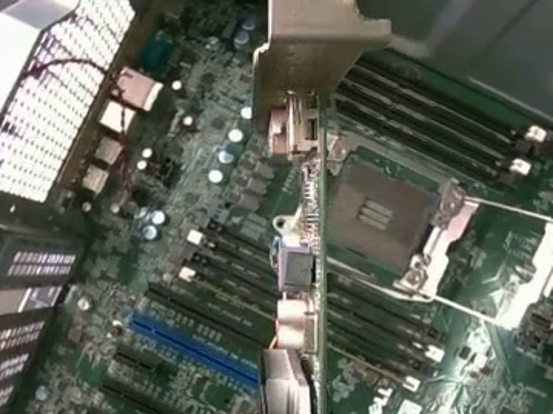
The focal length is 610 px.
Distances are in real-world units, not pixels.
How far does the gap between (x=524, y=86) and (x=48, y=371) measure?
0.312 meters

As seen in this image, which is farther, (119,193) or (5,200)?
(119,193)

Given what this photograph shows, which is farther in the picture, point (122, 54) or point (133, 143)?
point (133, 143)

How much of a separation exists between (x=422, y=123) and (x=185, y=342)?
0.185m

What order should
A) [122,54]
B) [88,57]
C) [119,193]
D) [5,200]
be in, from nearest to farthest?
[5,200] < [88,57] < [122,54] < [119,193]

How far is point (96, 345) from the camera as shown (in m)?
0.345

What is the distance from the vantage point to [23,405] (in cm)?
34.1

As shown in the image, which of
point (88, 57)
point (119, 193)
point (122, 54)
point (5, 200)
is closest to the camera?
point (5, 200)

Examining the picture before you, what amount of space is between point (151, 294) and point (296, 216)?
0.308 ft

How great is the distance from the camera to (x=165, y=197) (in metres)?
0.354

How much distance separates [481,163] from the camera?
0.357 metres

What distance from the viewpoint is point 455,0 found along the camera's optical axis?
29.1cm

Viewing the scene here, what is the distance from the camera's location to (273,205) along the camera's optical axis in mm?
355

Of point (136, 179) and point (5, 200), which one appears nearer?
point (5, 200)

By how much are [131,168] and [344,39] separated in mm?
253

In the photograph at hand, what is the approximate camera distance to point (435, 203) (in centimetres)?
35.3

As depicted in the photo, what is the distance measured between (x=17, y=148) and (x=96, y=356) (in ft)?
0.456

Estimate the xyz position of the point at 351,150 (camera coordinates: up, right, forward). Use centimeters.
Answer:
(3.2, 4.3, 35.8)

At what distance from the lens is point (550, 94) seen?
0.330m

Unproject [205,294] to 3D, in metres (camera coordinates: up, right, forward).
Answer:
(-0.051, -0.041, 0.348)

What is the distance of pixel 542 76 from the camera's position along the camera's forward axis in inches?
12.48

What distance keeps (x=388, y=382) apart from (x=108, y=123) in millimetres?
214

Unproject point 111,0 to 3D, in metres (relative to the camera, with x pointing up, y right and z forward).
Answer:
(0.097, -0.078, 0.291)
